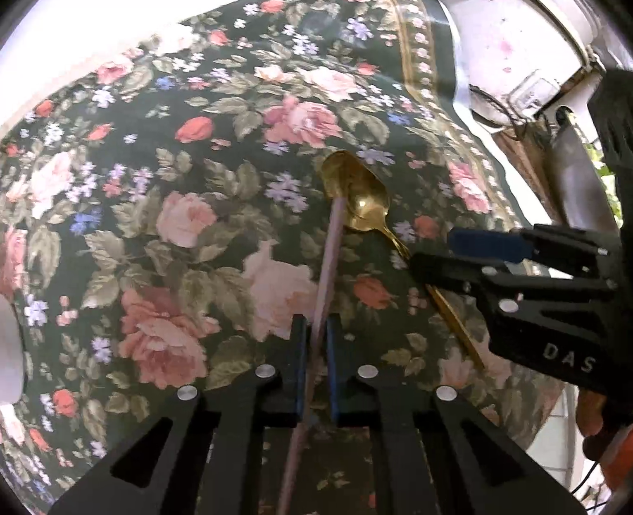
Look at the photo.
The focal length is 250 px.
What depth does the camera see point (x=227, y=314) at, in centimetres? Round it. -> The photo places point (x=227, y=314) at a depth of 12 cm.
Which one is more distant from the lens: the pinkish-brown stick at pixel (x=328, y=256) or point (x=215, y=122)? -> Of the pinkish-brown stick at pixel (x=328, y=256) and point (x=215, y=122), the more remote from the camera is point (x=215, y=122).
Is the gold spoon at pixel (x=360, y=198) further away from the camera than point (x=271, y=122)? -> No
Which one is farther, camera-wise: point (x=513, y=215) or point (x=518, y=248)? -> Checking point (x=513, y=215) against point (x=518, y=248), the farther from the camera turns out to be point (x=513, y=215).
